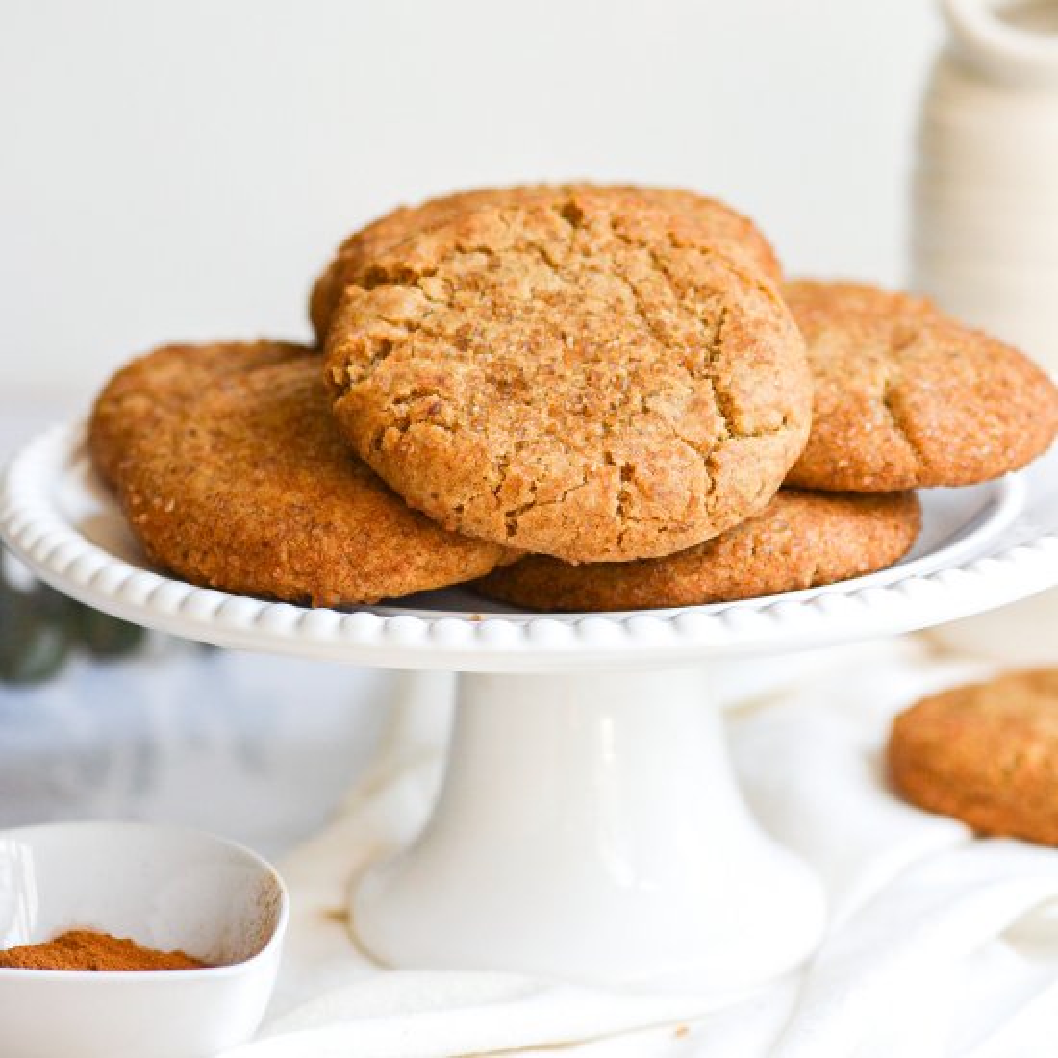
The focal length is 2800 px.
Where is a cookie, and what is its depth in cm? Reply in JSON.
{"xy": [572, 379], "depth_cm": 50.9}
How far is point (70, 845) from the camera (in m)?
0.540
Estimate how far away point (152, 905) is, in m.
0.535
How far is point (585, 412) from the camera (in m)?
0.505
